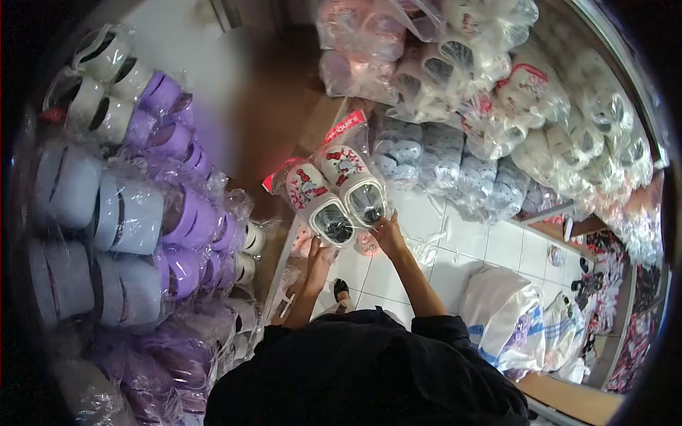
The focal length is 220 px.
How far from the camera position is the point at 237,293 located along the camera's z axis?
0.42 meters

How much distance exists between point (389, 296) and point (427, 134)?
3.030 ft

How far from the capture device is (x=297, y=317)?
1.392 feet

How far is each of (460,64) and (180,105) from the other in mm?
632

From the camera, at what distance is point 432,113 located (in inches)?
22.81

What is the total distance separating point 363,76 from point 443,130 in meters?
0.64

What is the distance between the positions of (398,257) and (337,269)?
854 mm

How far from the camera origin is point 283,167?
0.45 m

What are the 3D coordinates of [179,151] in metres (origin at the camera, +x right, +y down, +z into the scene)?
(-0.342, -0.135, 0.350)

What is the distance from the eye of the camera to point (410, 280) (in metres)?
0.43

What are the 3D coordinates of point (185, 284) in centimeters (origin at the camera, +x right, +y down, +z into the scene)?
(-21.4, 9.4, 23.2)

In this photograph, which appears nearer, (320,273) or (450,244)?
(320,273)

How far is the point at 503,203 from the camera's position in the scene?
95.4cm

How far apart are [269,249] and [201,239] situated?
0.28 m

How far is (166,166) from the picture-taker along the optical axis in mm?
320

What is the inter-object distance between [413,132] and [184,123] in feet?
3.19

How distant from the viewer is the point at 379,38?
1.230ft

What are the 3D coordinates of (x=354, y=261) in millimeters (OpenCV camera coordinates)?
(73, 273, 1286)

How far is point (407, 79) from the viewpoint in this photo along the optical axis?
498 millimetres
